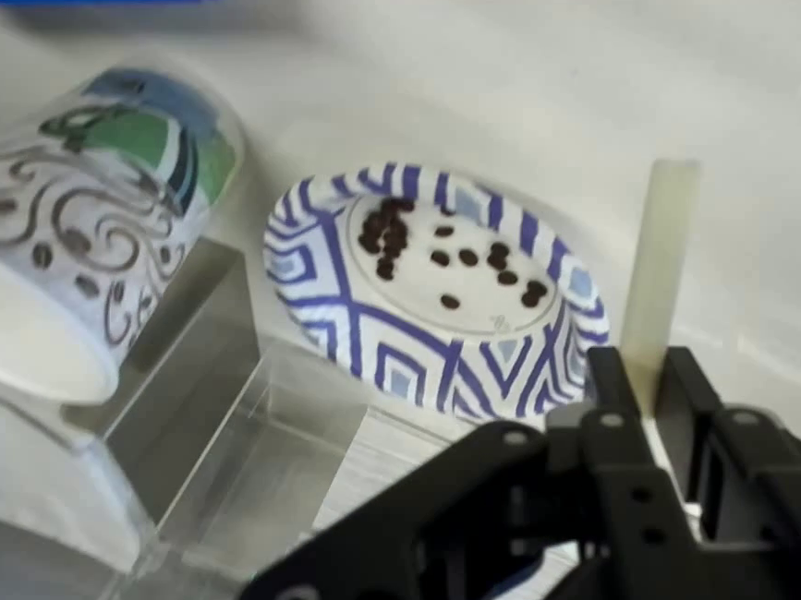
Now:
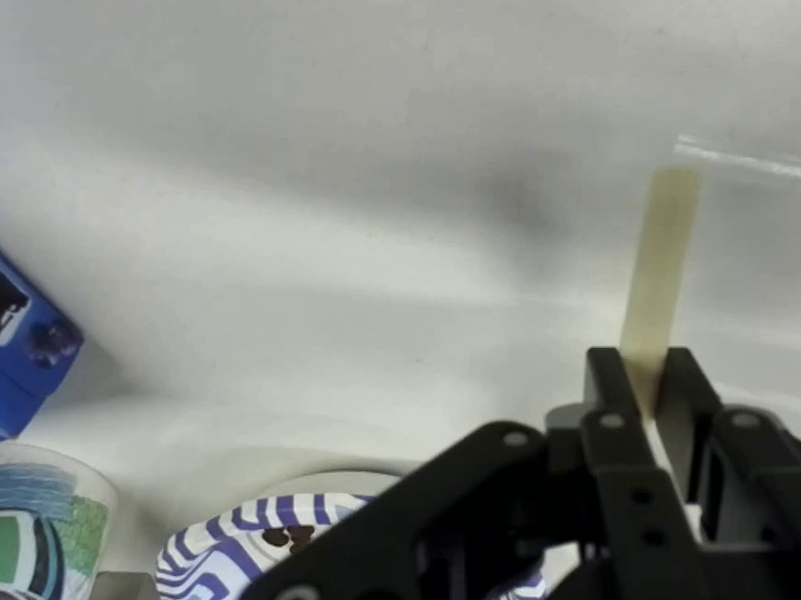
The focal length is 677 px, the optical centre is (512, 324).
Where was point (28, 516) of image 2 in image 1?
[176, 124]
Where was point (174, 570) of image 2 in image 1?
[288, 218]
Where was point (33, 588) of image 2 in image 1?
[171, 183]
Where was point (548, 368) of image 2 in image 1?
[694, 120]
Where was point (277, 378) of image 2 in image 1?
[435, 56]
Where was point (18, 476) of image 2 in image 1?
[173, 89]
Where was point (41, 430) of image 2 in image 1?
[202, 53]
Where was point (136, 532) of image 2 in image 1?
[248, 199]
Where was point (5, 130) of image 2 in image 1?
out of view
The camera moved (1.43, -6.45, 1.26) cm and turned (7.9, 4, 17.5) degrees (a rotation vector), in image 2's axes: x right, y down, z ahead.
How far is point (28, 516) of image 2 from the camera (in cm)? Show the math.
In image 1: (176, 124)
Lens distortion: small
Corrected for the turn = (176, 124) rotated by (-7.9, -4, -17.5) degrees = (91, 333)
Shift in y = 333 - 516 = -183 px
Pixels from centre = 333 - 324 = 9 px
Depth = (focal length * move down - pixels from centre * move ahead) / shift = (677 * (-6.45) - 9 * 1.26) / (-183) = (-4366.65 - 11.34) / (-183) = -4377.99 / (-183) = 23.9 cm
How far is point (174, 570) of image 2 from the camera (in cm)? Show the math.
In image 1: (288, 218)
Lens distortion: small
Corrected for the turn = (288, 218) rotated by (-7.9, -4, -17.5) degrees = (228, 390)
Shift in y = 390 - 570 = -180 px
Pixels from centre = 390 - 324 = 66 px
Depth = (focal length * move down - pixels from centre * move ahead) / shift = (677 * (-6.45) - 66 * 1.26) / (-180) = (-4366.65 - 83.16) / (-180) = -4449.81 / (-180) = 24.7 cm
